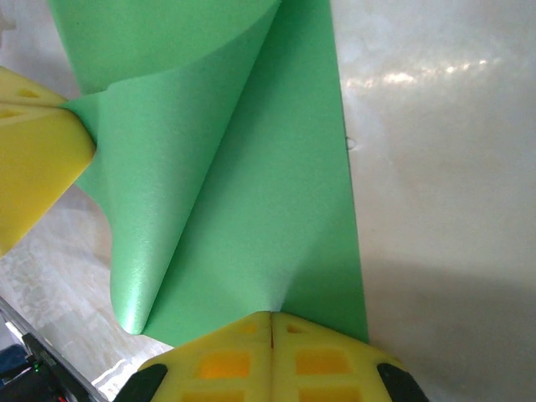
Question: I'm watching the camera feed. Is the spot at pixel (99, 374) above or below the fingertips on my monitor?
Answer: Below.

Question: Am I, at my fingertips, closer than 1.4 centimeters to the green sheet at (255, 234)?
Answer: No.

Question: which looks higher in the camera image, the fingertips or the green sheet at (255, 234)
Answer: The green sheet at (255, 234).

